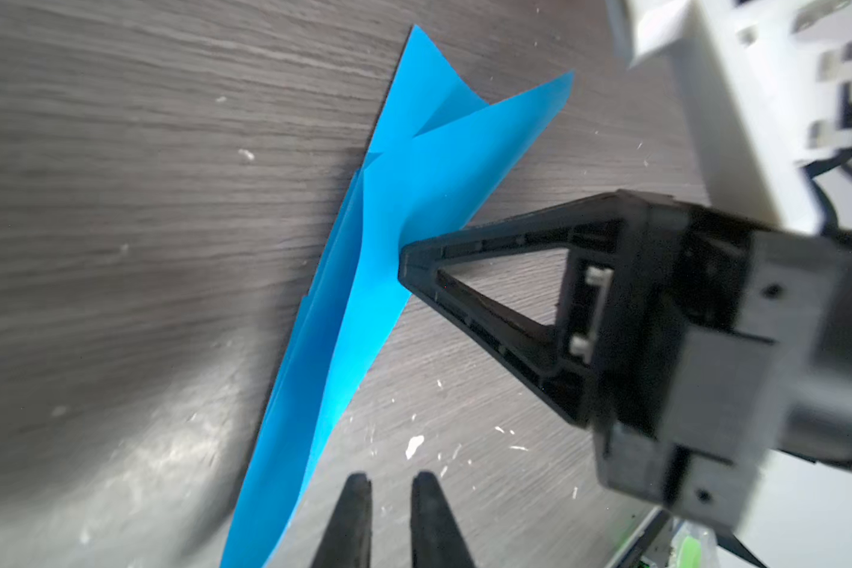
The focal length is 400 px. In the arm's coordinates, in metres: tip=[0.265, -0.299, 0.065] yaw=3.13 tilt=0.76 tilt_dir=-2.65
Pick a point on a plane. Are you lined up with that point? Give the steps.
Plane: at (345, 323)
Where the gripper would land if it went straight down: (291, 423)
Offset right in the image ≈ 0.023 m
Offset up in the image ≈ 0.026 m
Image right, in the arm's axes = (cos(yaw), sin(yaw)) = (cos(3.13), sin(3.13)) = (-1.000, 0.012)
Image up, in the arm's axes = (-sin(yaw), cos(yaw)) = (-0.012, -1.000)
Move = offset right × image right + offset up × image up = 0.023 × (-1.000, 0.012) + 0.026 × (-0.012, -1.000) = (-0.023, -0.026) m
New position = tip + move = (0.265, -0.299) + (-0.023, -0.026) = (0.242, -0.325) m
Distance to move = √((-0.023)² + (-0.026)²) = 0.035 m
Lined up (within 0.02 m)? 0.035 ≥ 0.02, so no
